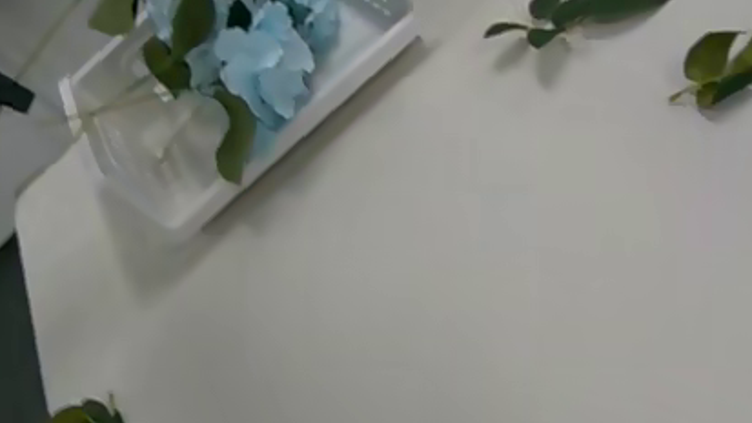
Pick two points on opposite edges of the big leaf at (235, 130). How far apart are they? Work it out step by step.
True span ≈ 8.3 cm
Opposite edges: (234, 94), (238, 182)
Apparent span = √((238 - 234)² + (182 - 94)²) = 88 px
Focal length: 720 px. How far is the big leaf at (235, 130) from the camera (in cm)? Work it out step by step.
Depth = focal length · true span / apparent span = 720 · 8.3 / 88 = 67.9 cm
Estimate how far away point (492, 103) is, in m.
0.636
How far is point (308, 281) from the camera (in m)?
0.633
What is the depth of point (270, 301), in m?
0.643
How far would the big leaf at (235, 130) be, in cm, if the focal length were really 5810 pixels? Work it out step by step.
Depth = focal length · true span / apparent span = 5810 · 8.3 / 88 = 548.0 cm
